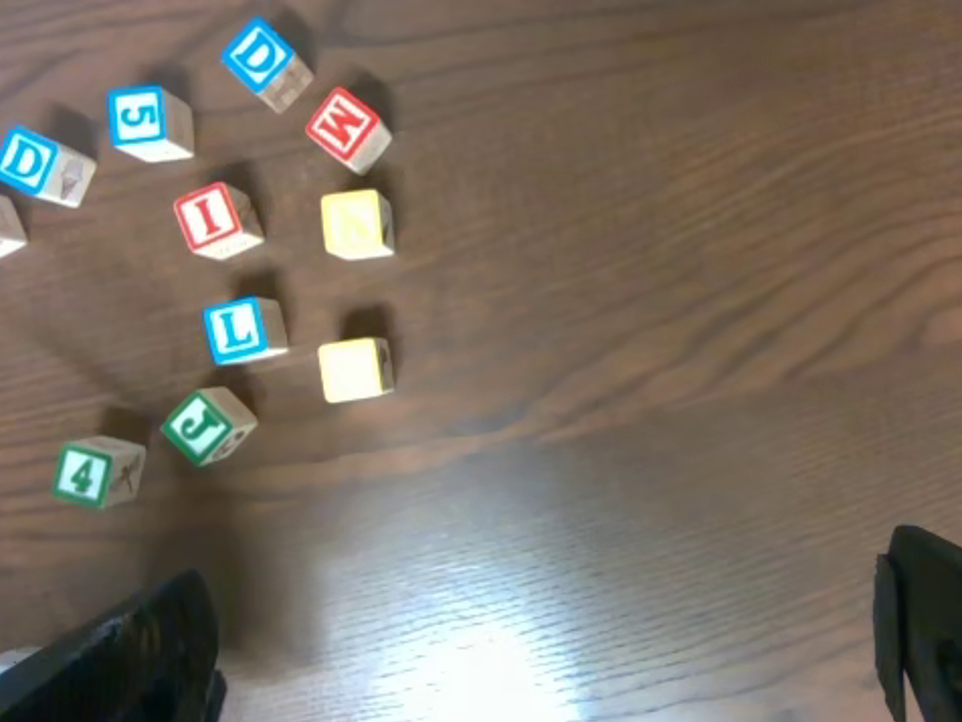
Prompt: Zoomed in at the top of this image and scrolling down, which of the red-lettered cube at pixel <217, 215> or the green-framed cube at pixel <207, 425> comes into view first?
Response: the red-lettered cube

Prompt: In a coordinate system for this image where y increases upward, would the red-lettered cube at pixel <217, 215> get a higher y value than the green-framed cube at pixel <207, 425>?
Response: yes

